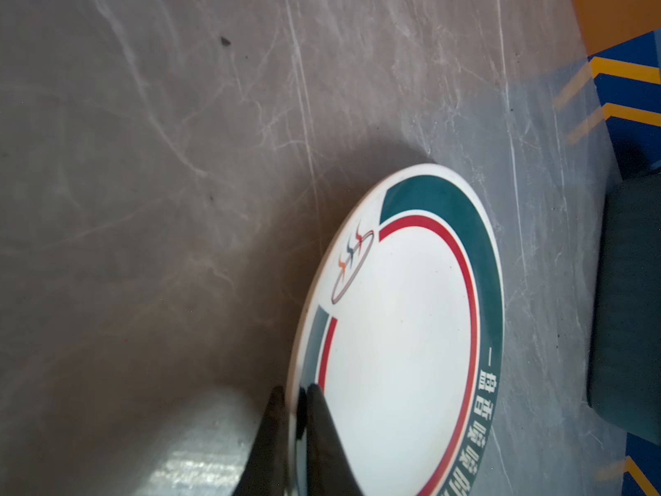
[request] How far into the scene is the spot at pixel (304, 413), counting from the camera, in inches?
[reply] Roughly 3.1 in
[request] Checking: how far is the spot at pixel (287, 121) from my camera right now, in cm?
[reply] Roughly 11.3 cm
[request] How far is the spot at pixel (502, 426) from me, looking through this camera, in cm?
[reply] Roughly 25.2 cm
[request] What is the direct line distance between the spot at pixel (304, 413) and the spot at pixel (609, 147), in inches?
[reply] Roughly 24.5 in
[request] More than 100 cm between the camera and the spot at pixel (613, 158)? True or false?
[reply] False
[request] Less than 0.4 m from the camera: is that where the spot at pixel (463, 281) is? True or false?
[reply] True
